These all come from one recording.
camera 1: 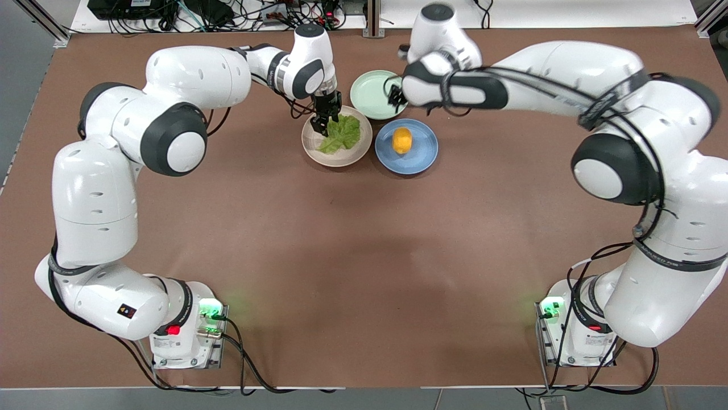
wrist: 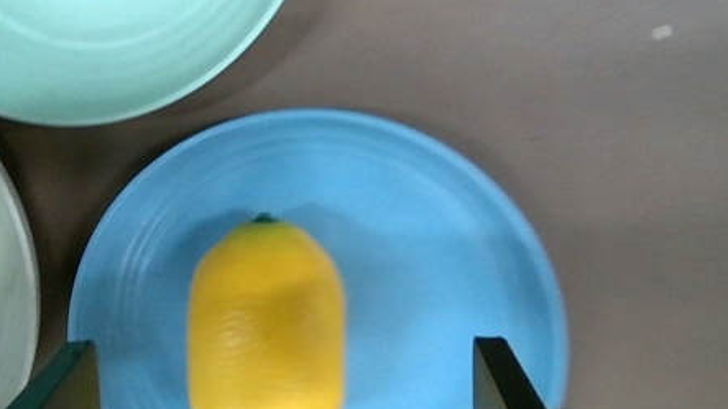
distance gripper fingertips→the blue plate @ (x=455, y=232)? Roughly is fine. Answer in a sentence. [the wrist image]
The blue plate @ (x=455, y=232) sits 4 inches from the gripper's fingertips.

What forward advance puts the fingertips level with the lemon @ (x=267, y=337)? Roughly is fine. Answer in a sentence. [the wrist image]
The approach-axis offset between the TCP and the lemon @ (x=267, y=337) is 2 inches.

